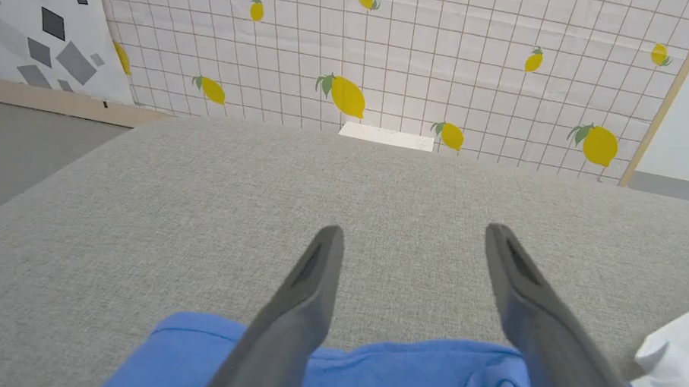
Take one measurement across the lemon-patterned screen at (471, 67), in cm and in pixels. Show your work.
Real size ≈ 126.5 cm
Endpoints: (131, 67), (688, 67)
Size in the image = 688 - 131 = 557 px
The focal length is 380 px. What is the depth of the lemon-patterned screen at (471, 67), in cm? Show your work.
Depth = focal length × real size / size in the image = 380 × 126.5 / 557 = 86.3 cm
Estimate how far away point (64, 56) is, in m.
0.928
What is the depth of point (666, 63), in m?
0.736
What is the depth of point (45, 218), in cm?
24.9
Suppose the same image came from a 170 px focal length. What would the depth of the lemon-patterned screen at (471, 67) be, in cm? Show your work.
Depth = focal length × real size / size in the image = 170 × 126.5 / 557 = 38.6 cm
